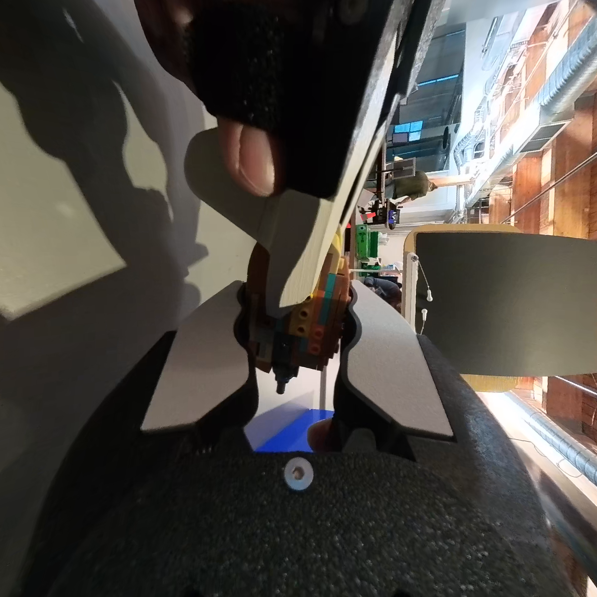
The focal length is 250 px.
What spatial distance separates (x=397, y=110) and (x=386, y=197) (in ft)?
4.773

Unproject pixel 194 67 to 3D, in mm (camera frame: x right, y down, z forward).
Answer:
(-26, -58, 63)

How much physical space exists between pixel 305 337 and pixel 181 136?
0.140 metres

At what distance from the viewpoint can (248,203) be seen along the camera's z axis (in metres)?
0.086

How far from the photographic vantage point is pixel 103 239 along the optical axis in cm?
11.1

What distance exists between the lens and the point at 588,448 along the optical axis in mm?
2431

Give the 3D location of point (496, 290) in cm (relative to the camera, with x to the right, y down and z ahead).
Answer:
(40.1, -1.6, 50.8)

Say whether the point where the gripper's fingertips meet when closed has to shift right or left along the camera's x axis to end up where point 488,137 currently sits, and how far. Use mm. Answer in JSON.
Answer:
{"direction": "right", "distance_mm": 3706}

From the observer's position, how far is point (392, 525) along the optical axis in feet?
0.143

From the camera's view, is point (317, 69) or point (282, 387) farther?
point (282, 387)

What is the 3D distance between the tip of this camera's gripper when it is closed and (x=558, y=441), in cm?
404.3

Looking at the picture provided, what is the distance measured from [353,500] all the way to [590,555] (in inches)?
159.86

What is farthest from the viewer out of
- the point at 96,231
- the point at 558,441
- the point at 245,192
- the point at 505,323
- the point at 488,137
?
the point at 488,137

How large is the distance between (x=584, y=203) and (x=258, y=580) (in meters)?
5.364

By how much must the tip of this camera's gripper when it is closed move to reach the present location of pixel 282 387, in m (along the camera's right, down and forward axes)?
(-0.008, 0.055, -0.013)

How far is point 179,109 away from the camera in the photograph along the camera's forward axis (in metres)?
0.147

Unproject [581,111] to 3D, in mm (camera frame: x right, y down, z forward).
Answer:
(3726, -2464, 3300)

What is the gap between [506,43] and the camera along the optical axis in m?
4.103

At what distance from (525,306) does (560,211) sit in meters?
4.613

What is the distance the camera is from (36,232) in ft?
0.296

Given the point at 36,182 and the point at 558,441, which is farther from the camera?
the point at 558,441

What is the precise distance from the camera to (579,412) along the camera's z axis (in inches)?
130.88

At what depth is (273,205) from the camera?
0.083 metres

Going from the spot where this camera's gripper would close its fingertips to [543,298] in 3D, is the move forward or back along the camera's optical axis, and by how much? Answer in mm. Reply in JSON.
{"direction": "forward", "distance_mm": 369}

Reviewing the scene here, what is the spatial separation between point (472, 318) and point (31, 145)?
622mm

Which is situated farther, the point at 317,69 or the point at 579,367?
the point at 579,367

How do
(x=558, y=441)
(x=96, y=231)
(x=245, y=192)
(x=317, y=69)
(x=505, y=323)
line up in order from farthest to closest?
(x=558, y=441), (x=505, y=323), (x=96, y=231), (x=245, y=192), (x=317, y=69)
